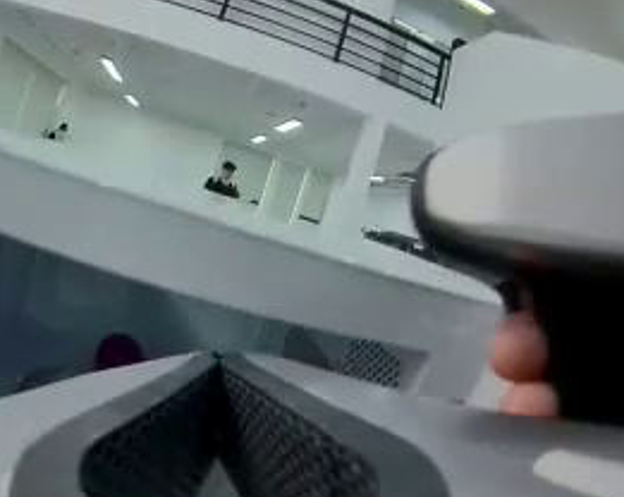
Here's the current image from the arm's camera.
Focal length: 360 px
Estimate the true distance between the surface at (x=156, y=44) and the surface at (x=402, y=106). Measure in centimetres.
317.7 cm
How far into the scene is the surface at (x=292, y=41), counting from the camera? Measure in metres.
4.010 m
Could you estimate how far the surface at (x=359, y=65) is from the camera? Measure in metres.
4.365 m
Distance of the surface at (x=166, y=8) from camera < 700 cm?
yes
